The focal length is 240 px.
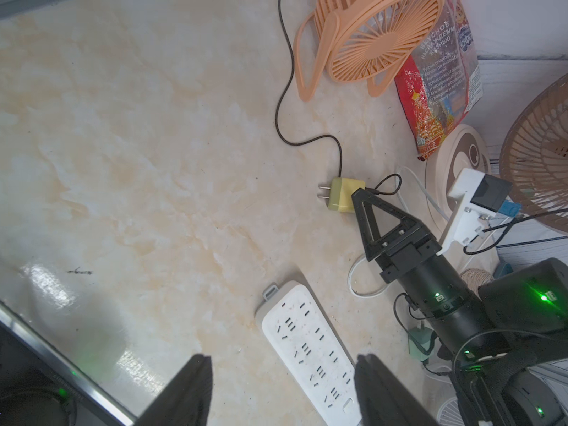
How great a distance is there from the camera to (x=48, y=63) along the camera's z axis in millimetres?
201

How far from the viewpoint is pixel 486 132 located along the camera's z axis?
498mm

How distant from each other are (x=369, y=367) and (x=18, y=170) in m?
0.286

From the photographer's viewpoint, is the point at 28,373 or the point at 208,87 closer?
the point at 28,373

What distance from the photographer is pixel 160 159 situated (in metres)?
0.244

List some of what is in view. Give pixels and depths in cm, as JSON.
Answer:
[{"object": "yellow adapter", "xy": [342, 194], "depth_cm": 32.6}, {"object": "white power strip", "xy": [312, 354], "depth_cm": 30.6}]

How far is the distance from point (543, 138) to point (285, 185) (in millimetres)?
394

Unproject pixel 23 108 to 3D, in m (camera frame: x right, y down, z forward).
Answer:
(-0.219, -0.082, 0.192)

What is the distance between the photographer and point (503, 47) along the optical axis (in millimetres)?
413

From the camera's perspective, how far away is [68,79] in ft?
0.681

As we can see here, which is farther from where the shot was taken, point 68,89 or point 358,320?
point 358,320

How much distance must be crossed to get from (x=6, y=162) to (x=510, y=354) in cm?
45.1

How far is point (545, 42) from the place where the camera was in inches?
15.18

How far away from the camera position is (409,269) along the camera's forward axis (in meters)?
0.249

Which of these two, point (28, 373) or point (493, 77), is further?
point (493, 77)

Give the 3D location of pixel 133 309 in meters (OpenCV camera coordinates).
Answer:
(-0.151, 0.090, 0.229)

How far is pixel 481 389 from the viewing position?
209mm

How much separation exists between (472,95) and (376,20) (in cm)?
30.6
